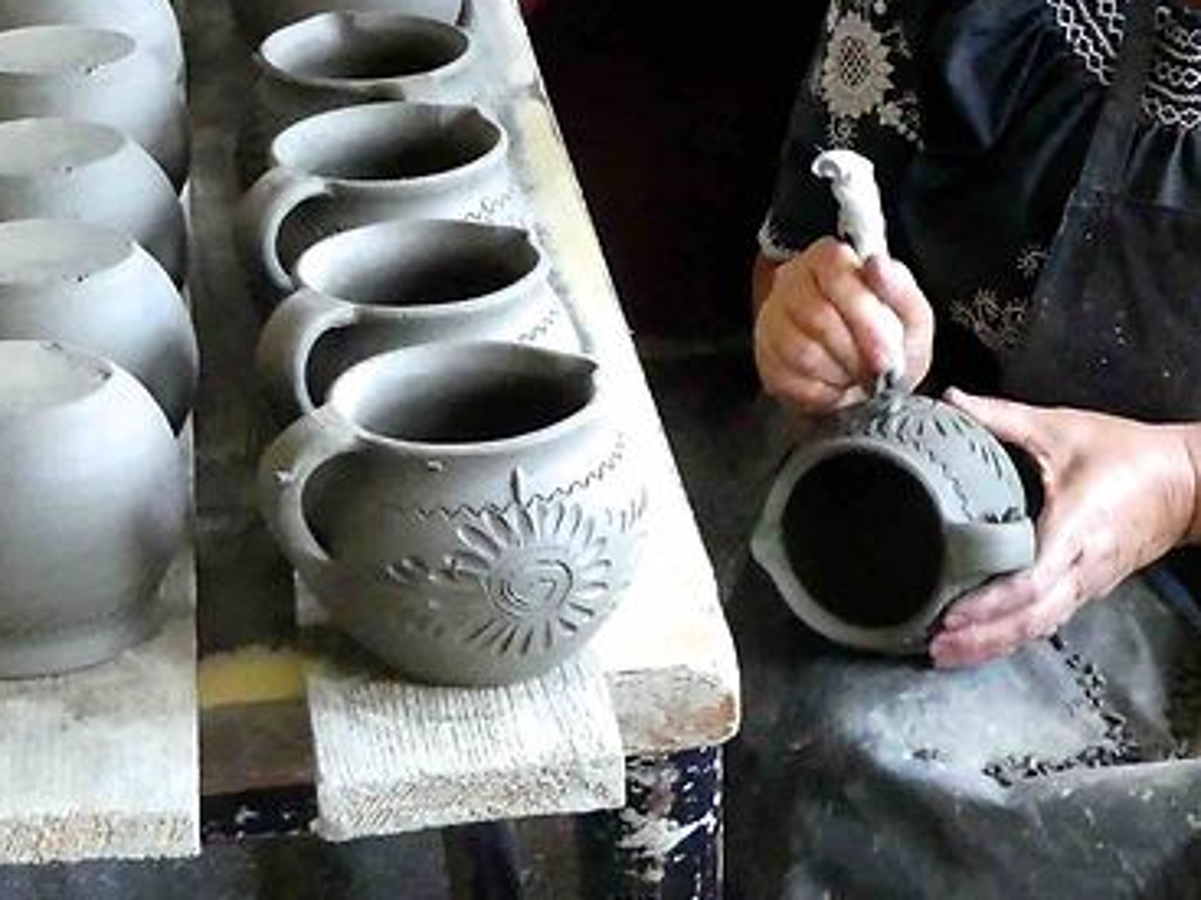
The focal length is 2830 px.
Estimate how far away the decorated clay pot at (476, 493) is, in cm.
121.2
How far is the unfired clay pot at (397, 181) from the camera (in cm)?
152.0
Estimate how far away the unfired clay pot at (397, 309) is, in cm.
138.5
